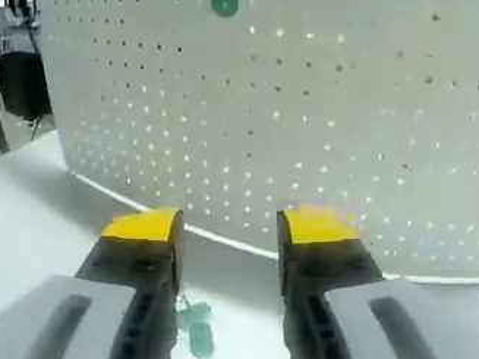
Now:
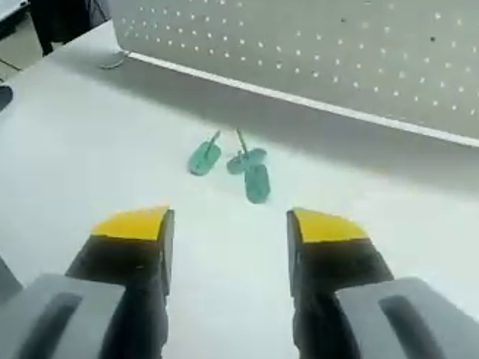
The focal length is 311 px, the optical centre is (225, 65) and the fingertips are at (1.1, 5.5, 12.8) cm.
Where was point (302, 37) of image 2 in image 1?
[252, 178]
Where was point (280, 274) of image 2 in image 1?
out of view
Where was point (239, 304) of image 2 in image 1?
out of view
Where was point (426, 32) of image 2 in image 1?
[393, 173]
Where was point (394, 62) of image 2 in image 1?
[356, 204]
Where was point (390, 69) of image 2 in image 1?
[351, 211]
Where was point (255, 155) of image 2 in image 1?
[199, 310]
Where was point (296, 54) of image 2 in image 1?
[246, 195]
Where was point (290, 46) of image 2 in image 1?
[239, 186]
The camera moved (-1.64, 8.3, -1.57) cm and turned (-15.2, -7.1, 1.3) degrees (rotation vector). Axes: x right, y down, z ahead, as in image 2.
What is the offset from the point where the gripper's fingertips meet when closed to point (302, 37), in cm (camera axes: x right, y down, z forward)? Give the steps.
Same point in image 1: (252, 178)
Lens distortion: too large to triangulate
Depth by eye ≈ 35.9 cm
Right of the camera ≈ 9.1 cm
Down from the camera ≈ -3.3 cm
From the fingertips = (right, down, depth) − fingertips = (9.1, -3.3, 35.9) − (1.1, 5.5, 12.8) = (8.0, -8.8, 23.1) cm
Between the fingers? no
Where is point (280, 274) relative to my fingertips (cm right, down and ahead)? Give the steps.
Same point in image 1: out of view, so can't triangulate
Depth by eye ≈ 21.2 cm
Right of the camera ≈ 4.5 cm
Down from the camera ≈ 17.4 cm
From the fingertips = (right, down, depth) − fingertips = (4.5, 17.4, 21.2) − (1.1, 5.5, 12.8) = (3.4, 11.9, 8.4) cm
Between the fingers? no
